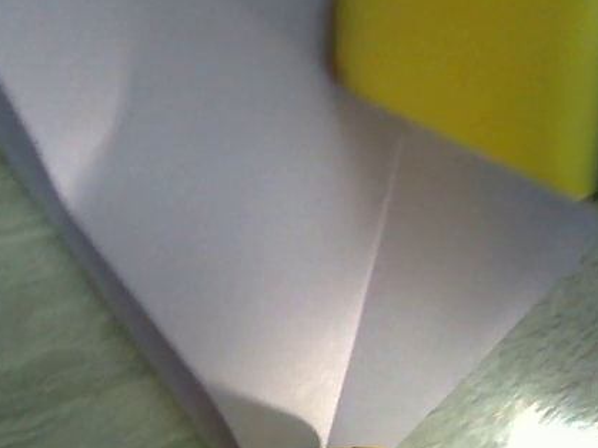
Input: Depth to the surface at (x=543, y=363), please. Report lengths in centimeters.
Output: About 12.3 cm
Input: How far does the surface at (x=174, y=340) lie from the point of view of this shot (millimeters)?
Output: About 74 mm
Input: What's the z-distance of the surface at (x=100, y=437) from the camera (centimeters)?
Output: About 7.0 cm
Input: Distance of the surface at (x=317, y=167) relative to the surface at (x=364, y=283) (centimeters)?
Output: About 2.1 cm
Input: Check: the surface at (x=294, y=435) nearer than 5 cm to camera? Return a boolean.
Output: False
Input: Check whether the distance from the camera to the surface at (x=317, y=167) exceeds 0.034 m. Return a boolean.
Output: True
